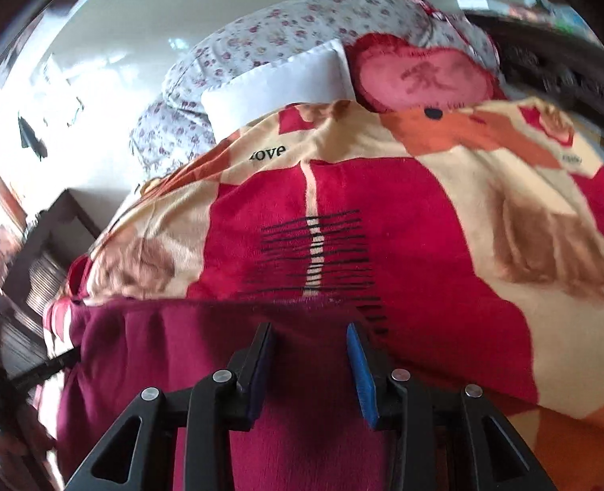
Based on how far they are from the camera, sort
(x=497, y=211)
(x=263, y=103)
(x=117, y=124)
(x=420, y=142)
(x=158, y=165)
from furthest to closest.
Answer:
(x=117, y=124) > (x=158, y=165) > (x=263, y=103) > (x=420, y=142) > (x=497, y=211)

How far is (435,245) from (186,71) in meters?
0.83

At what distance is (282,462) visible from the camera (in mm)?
70

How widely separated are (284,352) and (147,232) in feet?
0.91

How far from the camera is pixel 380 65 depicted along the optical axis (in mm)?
488

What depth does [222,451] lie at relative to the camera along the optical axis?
0.144ft

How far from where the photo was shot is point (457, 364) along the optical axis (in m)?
0.09

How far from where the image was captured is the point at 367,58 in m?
0.50

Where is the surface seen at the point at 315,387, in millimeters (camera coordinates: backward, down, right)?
(-94, 61, 6)

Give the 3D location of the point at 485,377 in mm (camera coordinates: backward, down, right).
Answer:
(-81, 61, 89)

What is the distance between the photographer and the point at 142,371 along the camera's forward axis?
0.401ft

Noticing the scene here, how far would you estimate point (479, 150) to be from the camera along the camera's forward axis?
21.5cm

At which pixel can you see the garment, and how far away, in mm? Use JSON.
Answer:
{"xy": [165, 343], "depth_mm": 131}

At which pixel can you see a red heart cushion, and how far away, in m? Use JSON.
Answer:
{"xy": [420, 80], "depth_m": 0.437}

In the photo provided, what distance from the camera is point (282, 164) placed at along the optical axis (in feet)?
0.96

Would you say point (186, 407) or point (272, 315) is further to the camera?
point (272, 315)

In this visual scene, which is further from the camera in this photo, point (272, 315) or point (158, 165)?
point (158, 165)

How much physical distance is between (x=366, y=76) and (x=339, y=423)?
0.68 meters

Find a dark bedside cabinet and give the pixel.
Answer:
(45, 239)

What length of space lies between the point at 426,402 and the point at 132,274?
0.34 metres
